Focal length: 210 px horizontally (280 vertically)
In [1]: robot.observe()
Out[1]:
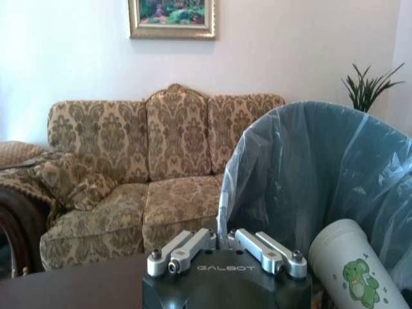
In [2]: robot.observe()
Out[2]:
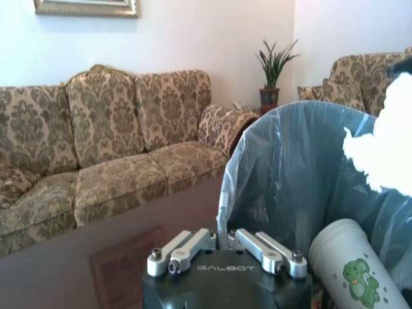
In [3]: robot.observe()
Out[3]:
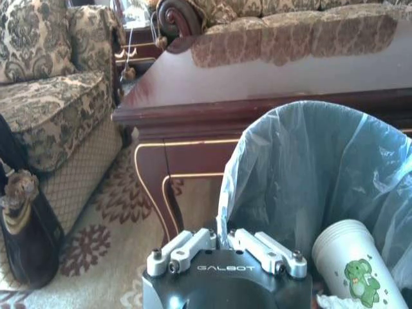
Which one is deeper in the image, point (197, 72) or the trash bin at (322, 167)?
point (197, 72)
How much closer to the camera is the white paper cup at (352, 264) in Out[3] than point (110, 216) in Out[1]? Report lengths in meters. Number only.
0.99
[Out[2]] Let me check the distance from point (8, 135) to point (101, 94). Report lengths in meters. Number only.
0.65
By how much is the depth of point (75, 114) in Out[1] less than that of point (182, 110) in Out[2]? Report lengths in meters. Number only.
0.41
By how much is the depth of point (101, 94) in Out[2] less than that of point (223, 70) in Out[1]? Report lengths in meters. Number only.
0.37
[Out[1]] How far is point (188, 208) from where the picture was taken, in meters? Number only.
1.27
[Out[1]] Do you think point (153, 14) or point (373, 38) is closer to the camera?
point (153, 14)
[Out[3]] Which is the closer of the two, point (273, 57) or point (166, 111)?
point (166, 111)
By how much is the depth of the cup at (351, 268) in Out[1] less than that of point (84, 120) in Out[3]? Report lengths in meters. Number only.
0.75
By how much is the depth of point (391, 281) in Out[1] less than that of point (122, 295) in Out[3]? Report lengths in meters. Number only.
0.56
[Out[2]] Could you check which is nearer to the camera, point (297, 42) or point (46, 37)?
point (46, 37)
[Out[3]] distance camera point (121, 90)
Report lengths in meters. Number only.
1.38
